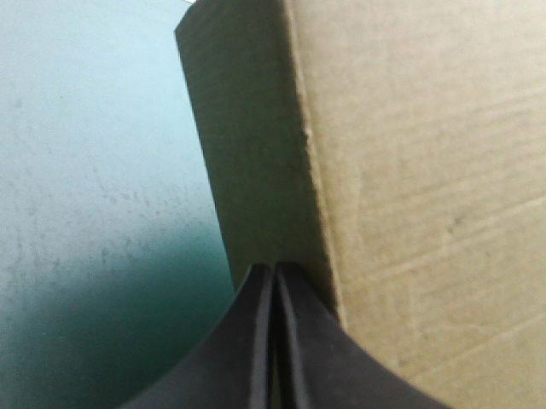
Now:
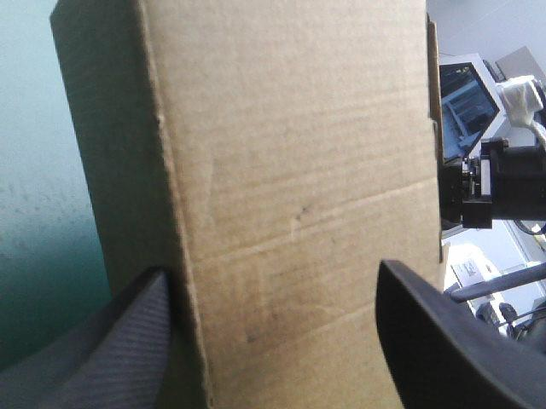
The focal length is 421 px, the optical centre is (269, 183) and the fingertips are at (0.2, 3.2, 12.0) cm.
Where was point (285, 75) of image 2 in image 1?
[438, 71]
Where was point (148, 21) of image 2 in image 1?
[296, 28]
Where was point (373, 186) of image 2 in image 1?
[532, 189]
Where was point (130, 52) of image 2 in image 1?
[273, 64]
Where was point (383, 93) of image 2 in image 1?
[545, 80]
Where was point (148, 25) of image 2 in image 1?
[295, 33]
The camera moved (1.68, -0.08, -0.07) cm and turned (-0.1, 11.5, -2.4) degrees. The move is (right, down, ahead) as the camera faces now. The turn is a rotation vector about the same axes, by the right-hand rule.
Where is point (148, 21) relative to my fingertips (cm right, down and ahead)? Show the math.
Same point in image 1: (296, 28)
Lens distortion: small
With the camera's turn undone = (296, 28) rotated by (0.1, -11.5, 2.4) degrees = (218, 26)
Shift in x = 218 - 148 = 70 px
Pixels from centre = 218 - 269 = -51 px
Depth = (focal length * move right - pixels from centre * move ahead) / shift = (421 * 1.68 - (-51) * (-0.07)) / 70 = (707.28 - 3.57) / 70 = 703.71 / 70 = 10.1 cm
Right of the camera = (x - centre x) * depth / focal length = (148 - 269) * 10.1 / 421 = -2.9 cm
Down from the camera = (y - centre y) * depth / focal length = (21 - 183) * 10.1 / 421 = -3.9 cm
Offset = (right, down, depth) - fingertips = (-2.9, -3.9, 10.1) - (0.2, 3.2, 12.0) = (-3.1, -7.1, -1.9) cm
If I closed now, would that point be between the fingertips? no
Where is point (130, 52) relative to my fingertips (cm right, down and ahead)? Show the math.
Same point in image 1: (273, 64)
Lens distortion: small
With the camera's turn undone = (273, 64) rotated by (0.1, -11.5, 2.4) degrees = (193, 60)
Shift in x = 193 - 130 = 63 px
Pixels from centre = 193 - 269 = -76 px
Depth = (focal length * move right - pixels from centre * move ahead) / shift = (421 * 1.68 - (-76) * (-0.07)) / 63 = (707.28 - 5.32) / 63 = 701.96 / 63 = 11.1 cm
Right of the camera = (x - centre x) * depth / focal length = (130 - 269) * 11.1 / 421 = -3.7 cm
Down from the camera = (y - centre y) * depth / focal length = (52 - 183) * 11.1 / 421 = -3.5 cm
Offset = (right, down, depth) - fingertips = (-3.7, -3.5, 11.1) - (0.2, 3.2, 12.0) = (-3.9, -6.7, -0.9) cm
If I closed now, would that point be between the fingertips? no
